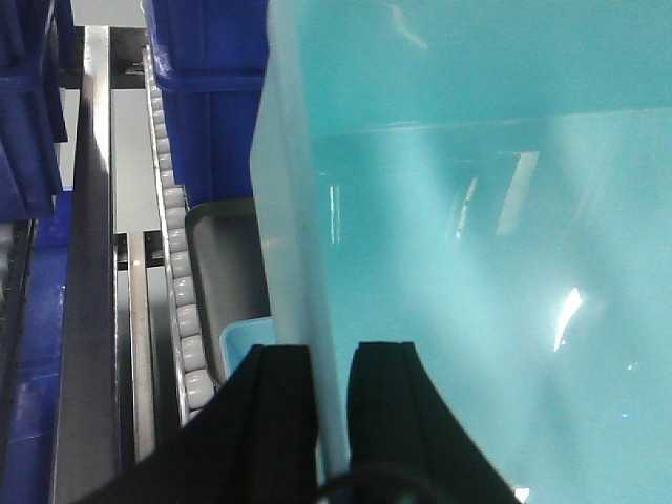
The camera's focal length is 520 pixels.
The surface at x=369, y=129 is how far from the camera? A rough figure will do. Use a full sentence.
From the lens, the surface at x=369, y=129 is about 227 millimetres away.
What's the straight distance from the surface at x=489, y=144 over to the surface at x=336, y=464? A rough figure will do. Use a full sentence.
The distance of the surface at x=489, y=144 from the surface at x=336, y=464 is about 175 millimetres.
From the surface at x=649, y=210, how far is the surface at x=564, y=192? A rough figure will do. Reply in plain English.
Straight-line distance, the surface at x=649, y=210 to the surface at x=564, y=192: 39 millimetres.
